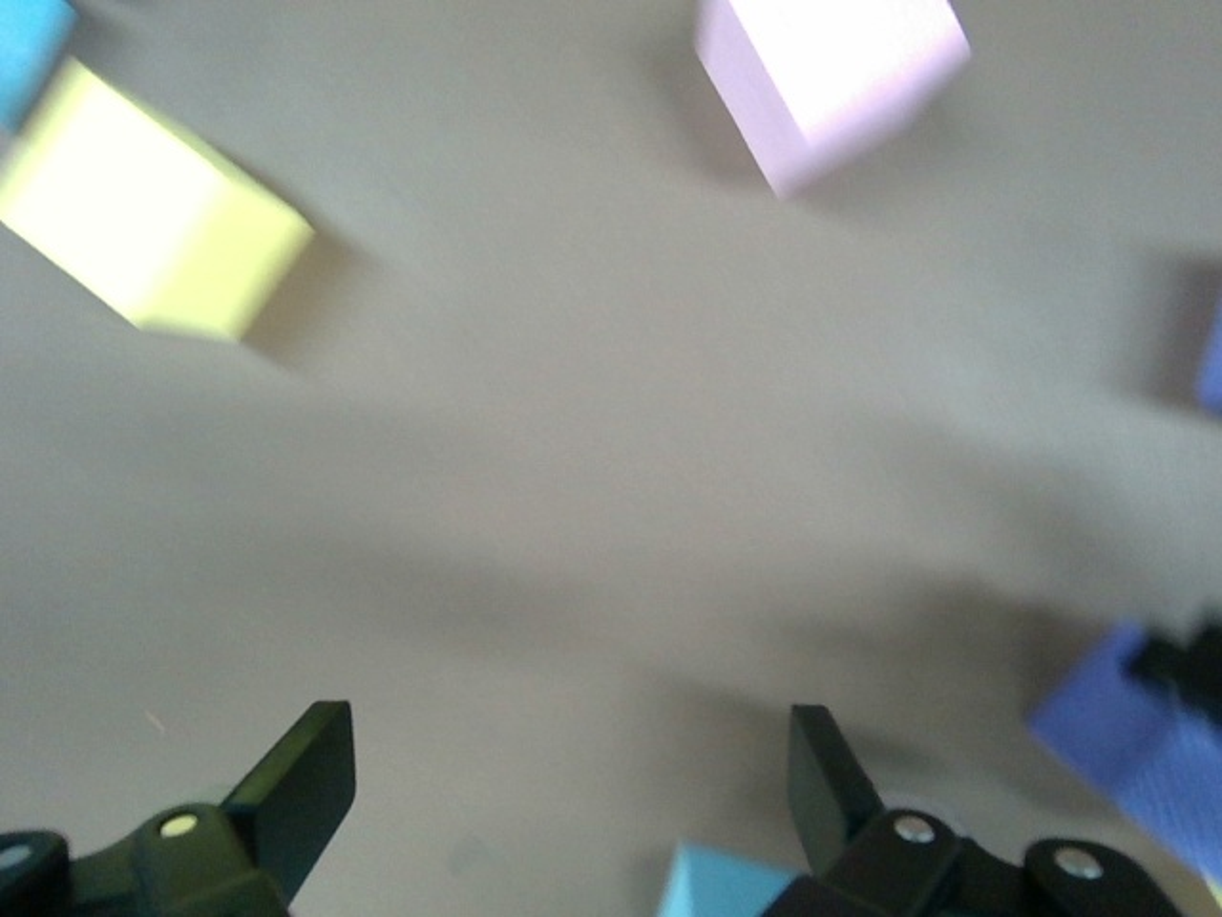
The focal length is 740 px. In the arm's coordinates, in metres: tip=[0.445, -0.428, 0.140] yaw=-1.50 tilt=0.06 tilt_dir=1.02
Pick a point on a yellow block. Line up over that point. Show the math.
Yellow block: pixel (117, 191)
Spot straight below the gripper: (611, 594)
Error right in the image ≈ -0.162 m
Error up in the image ≈ 0.155 m
Image right, in the arm's axes = (cos(yaw), sin(yaw)) = (cos(-1.50), sin(-1.50)) = (0.071, -0.997)
Image up, in the arm's axes = (-sin(yaw), cos(yaw)) = (0.997, 0.071)
Move = error right * image right + error up * image up = -0.162 * (0.071, -0.997) + 0.155 * (0.997, 0.071) = (0.143, 0.173) m
Goal = tip + move = (0.445, -0.428) + (0.143, 0.173) = (0.588, -0.255) m
Length of the move = sqrt(0.143^2 + 0.173^2) = 0.224 m
Lined up before the move (within 0.02 m)? 0.224 >= 0.02, so no
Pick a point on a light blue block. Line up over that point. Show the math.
Light blue block: pixel (715, 883)
Spot straight below the gripper: (611, 594)
Error right in the image ≈ 0.041 m
Error up in the image ≈ -0.116 m
Image right, in the arm's axes = (cos(yaw), sin(yaw)) = (cos(-1.50), sin(-1.50)) = (0.071, -0.997)
Image up, in the arm's axes = (-sin(yaw), cos(yaw)) = (0.997, 0.071)
Move = error right * image right + error up * image up = 0.041 * (0.071, -0.997) + (-0.116) * (0.997, 0.071) = (-0.113, -0.049) m
Goal = tip + move = (0.445, -0.428) + (-0.113, -0.049) = (0.332, -0.477) m
Length of the move = sqrt((-0.113)^2 + (-0.049)^2) = 0.123 m
Lined up before the move (within 0.02 m)? 0.123 >= 0.02, so no
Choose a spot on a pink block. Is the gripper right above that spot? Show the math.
Pink block: pixel (816, 77)
Spot straight below the gripper: (611, 594)
Error right in the image ≈ 0.073 m
Error up in the image ≈ 0.179 m
Image right, in the arm's axes = (cos(yaw), sin(yaw)) = (cos(-1.50), sin(-1.50)) = (0.071, -0.997)
Image up, in the arm's axes = (-sin(yaw), cos(yaw)) = (0.997, 0.071)
Move = error right * image right + error up * image up = 0.073 * (0.071, -0.997) + 0.179 * (0.997, 0.071) = (0.184, -0.060) m
Goal = tip + move = (0.445, -0.428) + (0.184, -0.060) = (0.629, -0.488) m
Length of the move = sqrt(0.184^2 + (-0.060)^2) = 0.194 m
Lined up (within 0.02 m)? 0.194 >= 0.02, so no
